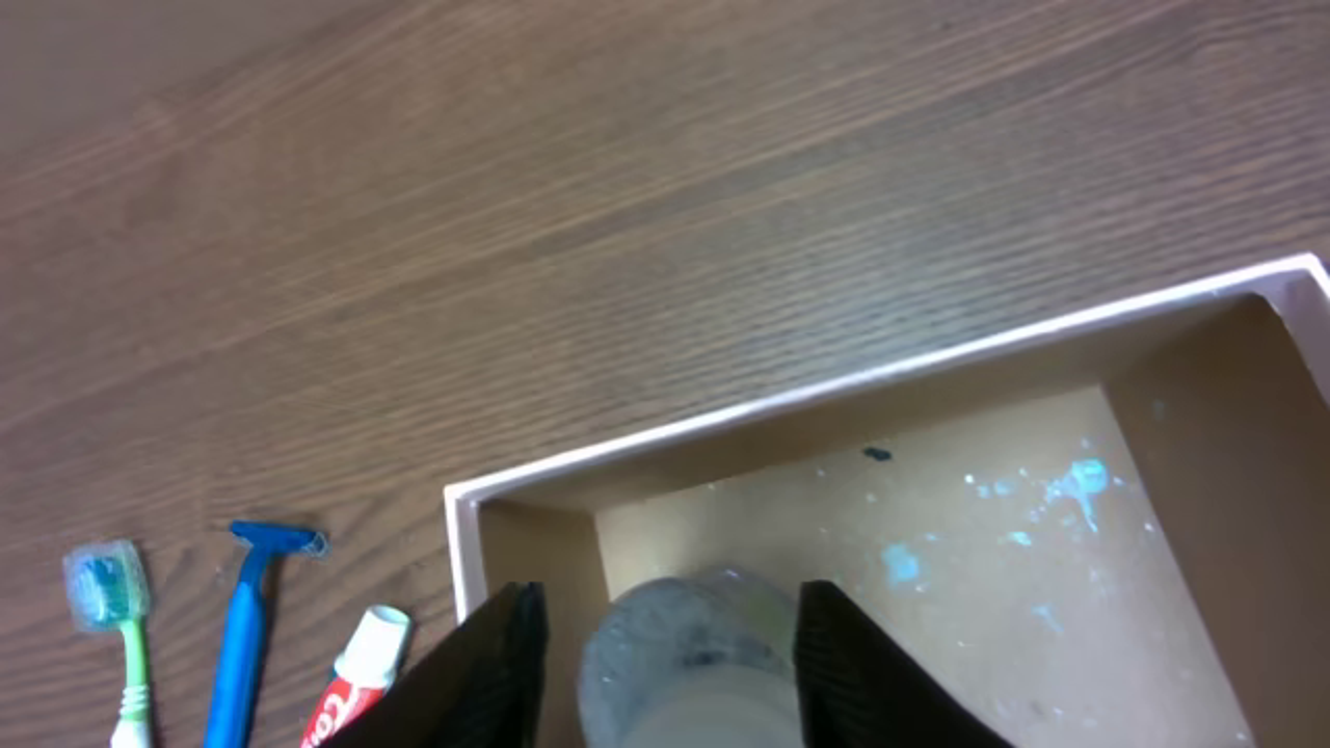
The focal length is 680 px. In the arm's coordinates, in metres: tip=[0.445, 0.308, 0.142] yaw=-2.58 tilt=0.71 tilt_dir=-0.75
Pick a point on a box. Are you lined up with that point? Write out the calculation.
Box: pixel (1050, 485)
Going straight down, the gripper lands at: (751, 575)
Error right in the image ≈ 0.098 m
Error up in the image ≈ 0.029 m
Image right, in the arm's axes = (cos(yaw), sin(yaw)) = (cos(-2.58), sin(-2.58)) = (-0.846, -0.533)
Image up, in the arm's axes = (-sin(yaw), cos(yaw)) = (0.533, -0.846)
Move = error right * image right + error up * image up = 0.098 * (-0.846, -0.533) + 0.029 * (0.533, -0.846) = (-0.067, -0.077) m
New position = tip + move = (0.445, 0.308) + (-0.067, -0.077) = (0.378, 0.231) m
Length of the move = sqrt((-0.067)^2 + (-0.077)^2) = 0.102 m
Lined up (within 0.02 m)? 0.102 >= 0.02, so no
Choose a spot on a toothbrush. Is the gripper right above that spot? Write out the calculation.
Toothbrush: pixel (104, 570)
Going straight down, the gripper lands at: (751, 575)
Error right in the image ≈ -0.263 m
Error up in the image ≈ -0.002 m
Image right, in the arm's axes = (cos(yaw), sin(yaw)) = (cos(-2.58), sin(-2.58)) = (-0.846, -0.533)
Image up, in the arm's axes = (-sin(yaw), cos(yaw)) = (0.533, -0.846)
Move = error right * image right + error up * image up = -0.263 * (-0.846, -0.533) + (-0.002) * (0.533, -0.846) = (0.221, 0.142) m
New position = tip + move = (0.445, 0.308) + (0.221, 0.142) = (0.666, 0.450) m
Length of the move = sqrt(0.221^2 + 0.142^2) = 0.263 m
Lined up (within 0.02 m)? 0.263 >= 0.02, so no
